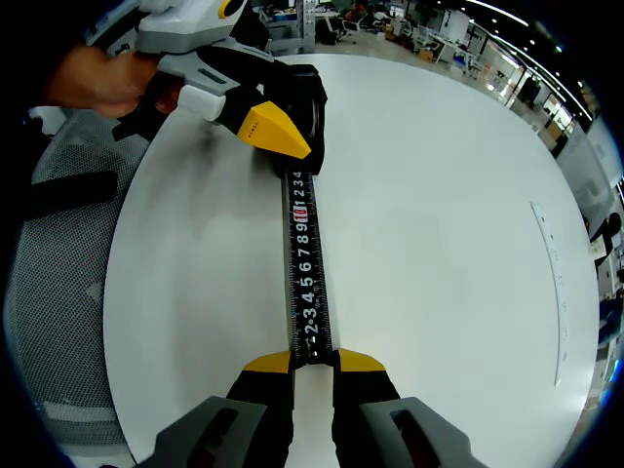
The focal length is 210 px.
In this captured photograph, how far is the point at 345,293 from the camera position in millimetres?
141

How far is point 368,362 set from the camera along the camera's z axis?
0.279 ft

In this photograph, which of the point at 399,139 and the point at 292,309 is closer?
the point at 292,309

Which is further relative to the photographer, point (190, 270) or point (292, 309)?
point (190, 270)

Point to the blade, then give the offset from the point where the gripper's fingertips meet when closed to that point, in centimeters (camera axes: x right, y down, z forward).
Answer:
(304, 283), offset (-1.0, -4.1, -0.3)

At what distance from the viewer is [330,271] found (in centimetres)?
14.7

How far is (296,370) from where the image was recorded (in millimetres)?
122

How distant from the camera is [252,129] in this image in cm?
11.6

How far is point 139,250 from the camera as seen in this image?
0.493 ft

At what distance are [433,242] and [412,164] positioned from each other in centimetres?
8.6

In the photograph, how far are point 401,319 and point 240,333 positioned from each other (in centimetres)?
11.6

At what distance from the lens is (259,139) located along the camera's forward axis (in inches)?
4.78

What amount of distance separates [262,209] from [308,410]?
0.524ft

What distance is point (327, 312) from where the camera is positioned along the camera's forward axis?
0.118 meters

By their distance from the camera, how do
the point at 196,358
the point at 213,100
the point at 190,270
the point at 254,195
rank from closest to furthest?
the point at 213,100
the point at 196,358
the point at 190,270
the point at 254,195

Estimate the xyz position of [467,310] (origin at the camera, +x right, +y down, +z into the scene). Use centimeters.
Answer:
(12.9, 5.3, 13.5)

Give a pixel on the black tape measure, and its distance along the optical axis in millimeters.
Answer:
[304, 87], 117 millimeters

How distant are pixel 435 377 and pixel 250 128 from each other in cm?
22.6

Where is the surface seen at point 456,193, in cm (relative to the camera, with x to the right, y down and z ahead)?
(14.7, -5.7, 17.4)
